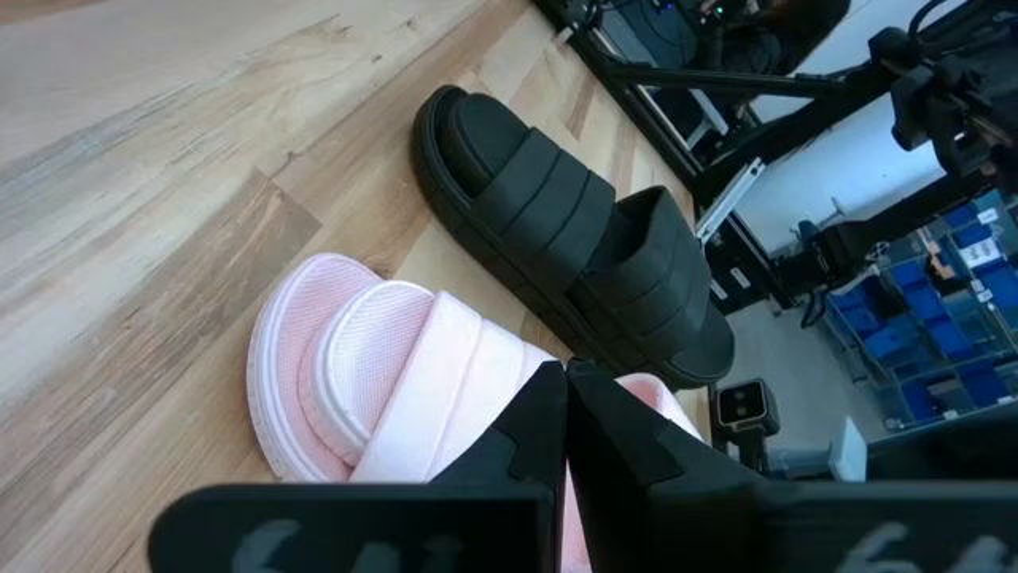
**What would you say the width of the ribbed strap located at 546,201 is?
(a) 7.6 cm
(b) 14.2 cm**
(a) 7.6 cm

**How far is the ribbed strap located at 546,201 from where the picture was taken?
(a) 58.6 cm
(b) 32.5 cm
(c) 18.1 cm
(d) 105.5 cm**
(b) 32.5 cm

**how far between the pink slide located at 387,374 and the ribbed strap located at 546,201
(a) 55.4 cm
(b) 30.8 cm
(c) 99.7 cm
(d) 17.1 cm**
(d) 17.1 cm

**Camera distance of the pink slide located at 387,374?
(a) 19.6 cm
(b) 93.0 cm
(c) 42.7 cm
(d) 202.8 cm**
(a) 19.6 cm

